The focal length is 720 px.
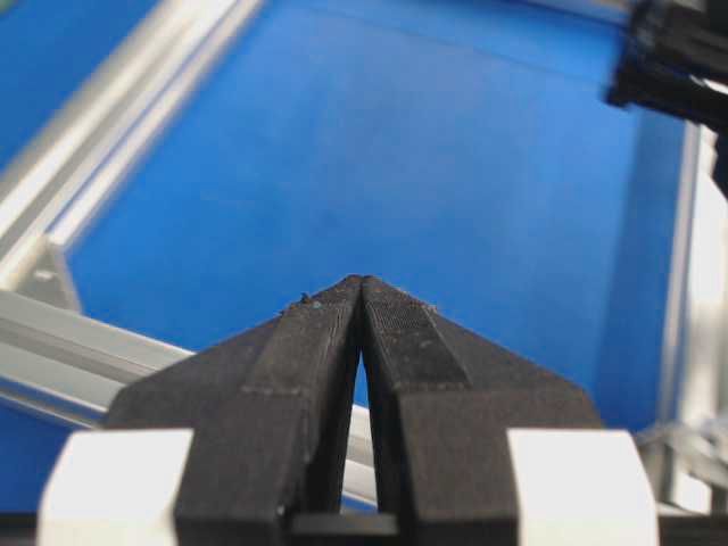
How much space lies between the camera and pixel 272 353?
9.2 centimetres

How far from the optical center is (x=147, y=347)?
10.08 inches

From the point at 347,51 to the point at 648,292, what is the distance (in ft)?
0.64

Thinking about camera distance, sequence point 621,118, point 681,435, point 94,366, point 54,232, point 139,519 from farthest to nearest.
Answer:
1. point 621,118
2. point 54,232
3. point 94,366
4. point 681,435
5. point 139,519

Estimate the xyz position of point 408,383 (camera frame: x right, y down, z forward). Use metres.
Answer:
(0.006, 0.013, 0.079)

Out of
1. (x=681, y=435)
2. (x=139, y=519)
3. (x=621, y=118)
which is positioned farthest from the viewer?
(x=621, y=118)

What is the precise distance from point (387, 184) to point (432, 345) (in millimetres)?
231

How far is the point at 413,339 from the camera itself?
100mm

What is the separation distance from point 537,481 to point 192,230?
252mm

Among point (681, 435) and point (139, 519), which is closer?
point (139, 519)

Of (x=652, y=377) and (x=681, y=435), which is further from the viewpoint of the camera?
(x=652, y=377)

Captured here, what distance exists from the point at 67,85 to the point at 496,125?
0.21 metres

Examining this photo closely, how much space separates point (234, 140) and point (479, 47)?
14.8cm

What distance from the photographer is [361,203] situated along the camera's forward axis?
1.033ft

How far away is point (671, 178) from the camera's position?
33.7cm

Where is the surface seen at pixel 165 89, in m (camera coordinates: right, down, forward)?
(-0.085, -0.082, 0.329)

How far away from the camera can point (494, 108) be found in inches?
14.15

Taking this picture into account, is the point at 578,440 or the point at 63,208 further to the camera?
the point at 63,208

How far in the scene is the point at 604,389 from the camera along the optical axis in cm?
26.4

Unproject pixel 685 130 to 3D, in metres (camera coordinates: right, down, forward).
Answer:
(0.165, -0.068, 0.356)

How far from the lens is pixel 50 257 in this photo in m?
0.29

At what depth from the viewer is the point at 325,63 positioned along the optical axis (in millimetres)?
373
